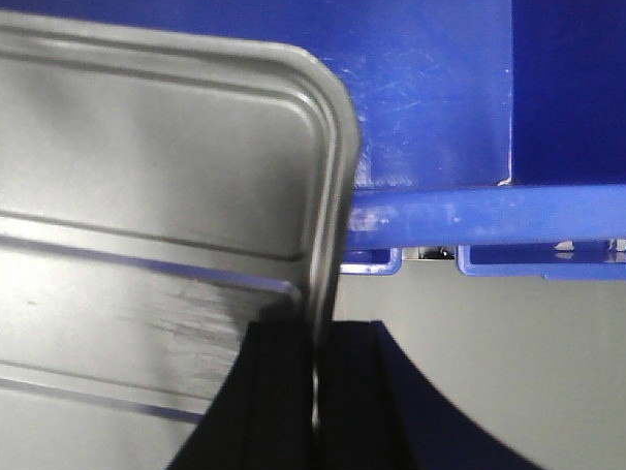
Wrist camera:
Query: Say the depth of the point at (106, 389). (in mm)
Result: approximately 134mm
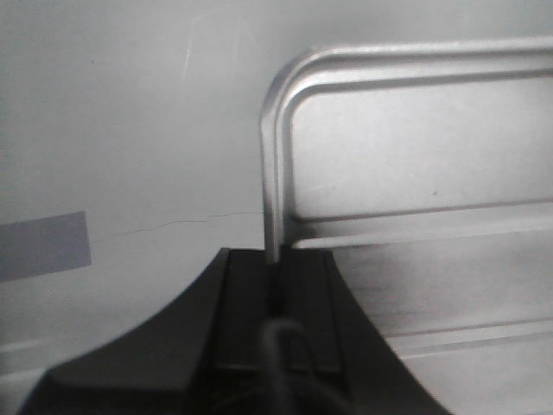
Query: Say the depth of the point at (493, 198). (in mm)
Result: approximately 136mm
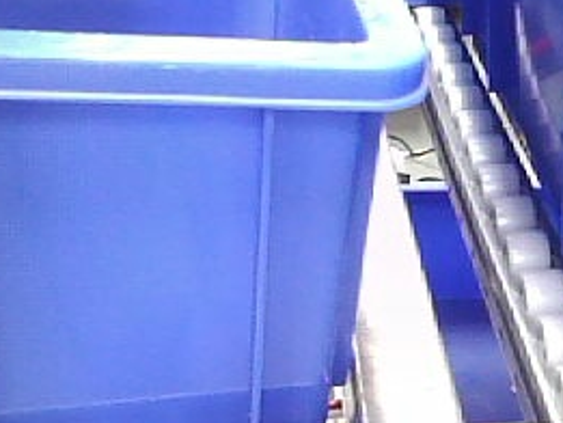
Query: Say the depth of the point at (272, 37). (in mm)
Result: approximately 647mm
